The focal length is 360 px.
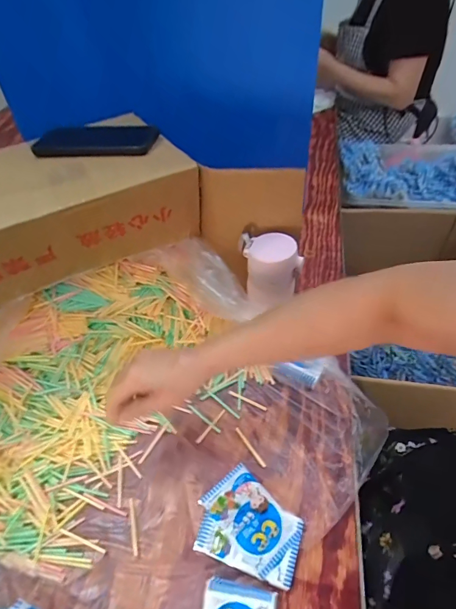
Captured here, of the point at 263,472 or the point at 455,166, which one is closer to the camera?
the point at 263,472

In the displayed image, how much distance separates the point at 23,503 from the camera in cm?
43.9

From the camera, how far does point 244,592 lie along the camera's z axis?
0.37m

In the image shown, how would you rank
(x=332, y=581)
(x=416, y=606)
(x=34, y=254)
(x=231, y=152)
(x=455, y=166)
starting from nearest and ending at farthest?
(x=416, y=606), (x=332, y=581), (x=34, y=254), (x=231, y=152), (x=455, y=166)

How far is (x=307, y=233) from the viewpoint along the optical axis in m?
0.80

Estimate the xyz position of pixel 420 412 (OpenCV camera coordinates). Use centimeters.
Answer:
(33.1, 18.5, 62.4)

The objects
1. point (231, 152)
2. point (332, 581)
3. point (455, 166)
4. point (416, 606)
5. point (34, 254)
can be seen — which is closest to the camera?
point (416, 606)

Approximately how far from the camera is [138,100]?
86.8 cm

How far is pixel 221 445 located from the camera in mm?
492

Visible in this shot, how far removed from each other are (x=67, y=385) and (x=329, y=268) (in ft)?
1.66

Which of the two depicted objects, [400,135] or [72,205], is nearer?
[72,205]

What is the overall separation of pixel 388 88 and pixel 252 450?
51.76 inches

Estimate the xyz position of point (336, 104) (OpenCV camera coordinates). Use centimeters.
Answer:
(41.5, -76.5, 138.9)

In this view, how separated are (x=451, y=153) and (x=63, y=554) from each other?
1.44m

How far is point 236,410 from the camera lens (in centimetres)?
52.1

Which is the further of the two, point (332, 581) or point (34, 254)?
point (34, 254)

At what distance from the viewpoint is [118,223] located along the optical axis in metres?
0.48

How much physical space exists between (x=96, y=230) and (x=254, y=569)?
0.43 m

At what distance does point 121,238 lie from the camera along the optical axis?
503 mm

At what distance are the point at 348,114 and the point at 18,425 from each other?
147.4 cm

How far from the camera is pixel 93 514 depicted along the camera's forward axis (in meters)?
0.45

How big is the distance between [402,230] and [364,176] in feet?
0.61

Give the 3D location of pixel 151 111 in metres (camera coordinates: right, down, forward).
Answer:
(-0.185, -0.465, 0.880)
